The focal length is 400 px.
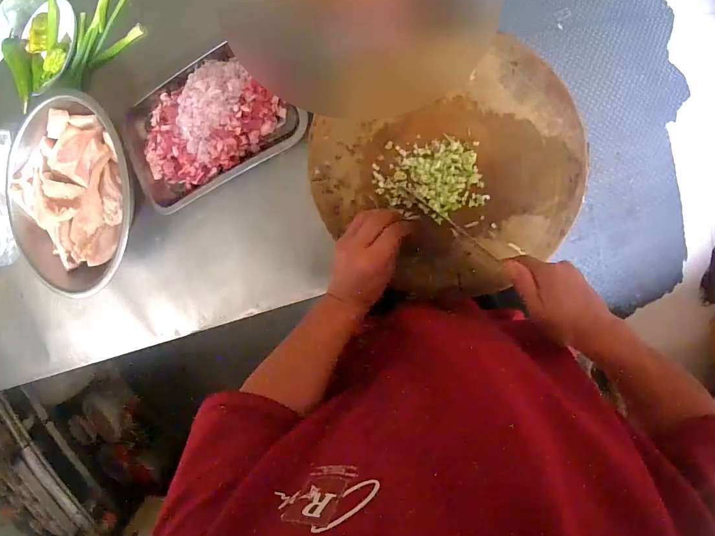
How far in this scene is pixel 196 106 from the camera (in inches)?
19.27

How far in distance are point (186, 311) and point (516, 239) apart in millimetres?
574

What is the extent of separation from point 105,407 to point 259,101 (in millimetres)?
1736

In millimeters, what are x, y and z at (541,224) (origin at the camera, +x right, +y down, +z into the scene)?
(240, -58, 483)

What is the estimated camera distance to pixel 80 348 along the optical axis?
0.770 metres

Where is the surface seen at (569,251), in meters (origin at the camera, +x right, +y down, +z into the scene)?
(0.750, -0.057, 1.276)

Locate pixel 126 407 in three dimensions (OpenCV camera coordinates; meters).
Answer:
(-1.085, 0.645, 1.554)

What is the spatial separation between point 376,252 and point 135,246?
0.494 metres

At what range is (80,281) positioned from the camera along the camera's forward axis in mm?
617

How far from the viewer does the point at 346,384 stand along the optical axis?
0.424 meters

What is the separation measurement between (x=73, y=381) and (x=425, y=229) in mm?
2000

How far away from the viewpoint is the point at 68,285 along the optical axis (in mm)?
614

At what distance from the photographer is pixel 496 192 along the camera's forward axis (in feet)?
1.591

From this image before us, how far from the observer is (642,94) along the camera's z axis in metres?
1.066

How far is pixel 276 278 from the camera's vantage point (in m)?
0.662

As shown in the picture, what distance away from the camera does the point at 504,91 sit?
0.440 m
